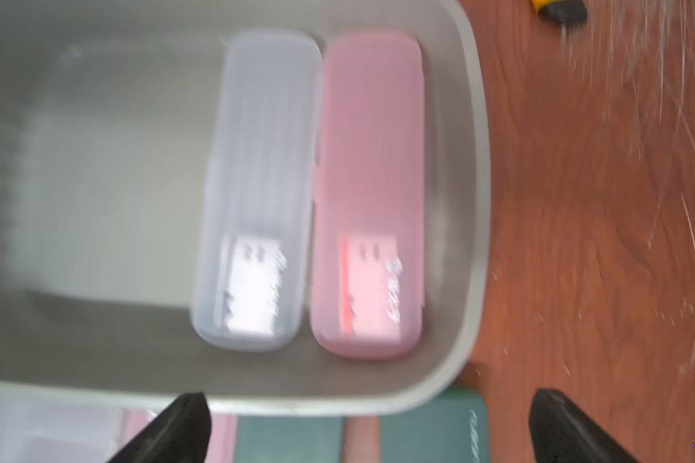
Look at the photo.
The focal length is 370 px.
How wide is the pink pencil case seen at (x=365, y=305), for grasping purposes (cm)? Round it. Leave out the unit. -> 7
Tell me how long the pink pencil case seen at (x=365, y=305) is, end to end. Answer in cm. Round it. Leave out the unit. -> 20
